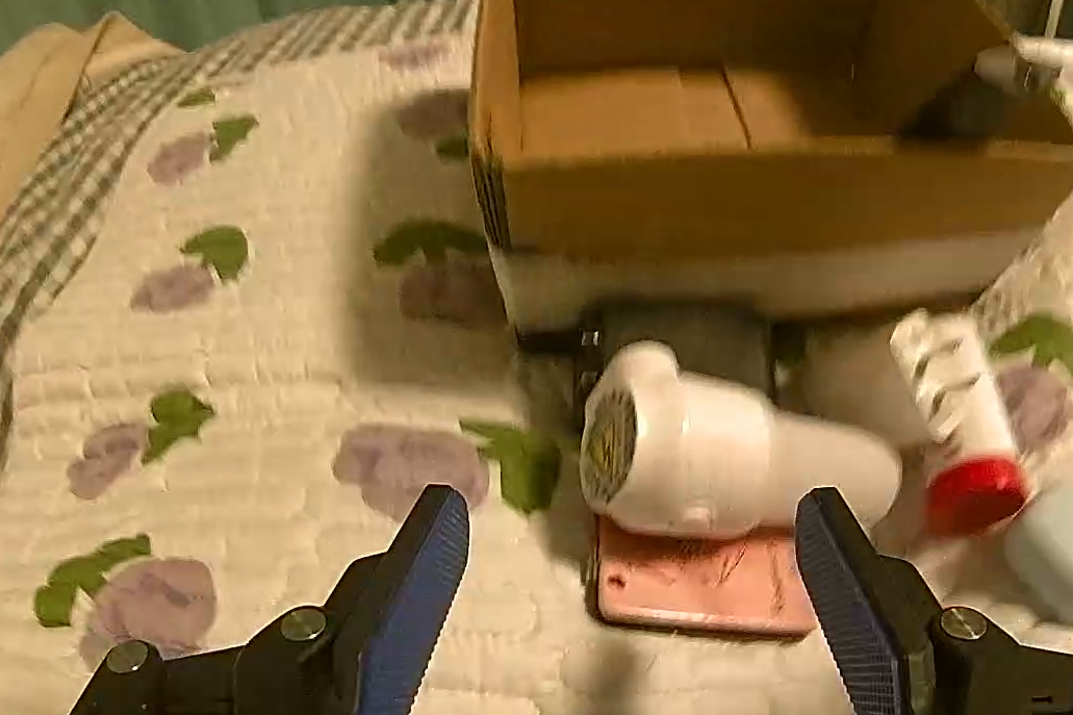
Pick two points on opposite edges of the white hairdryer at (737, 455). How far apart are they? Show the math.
Actual size: about 4.0 cm
Opposite edges: (703, 537), (763, 396)
Apparent size = sqrt((763 - 703)^2 + (537 - 396)^2) = 153 px
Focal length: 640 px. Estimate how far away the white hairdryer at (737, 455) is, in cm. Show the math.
Distance = focal length * actual size / apparent size = 640 * 4.0 / 153 = 16.7 cm
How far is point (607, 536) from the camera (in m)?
0.171
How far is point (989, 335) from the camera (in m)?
0.251
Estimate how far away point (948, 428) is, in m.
0.188
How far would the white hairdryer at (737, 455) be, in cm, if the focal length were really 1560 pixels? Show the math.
Distance = focal length * actual size / apparent size = 1560 * 4.0 / 153 = 40.8 cm
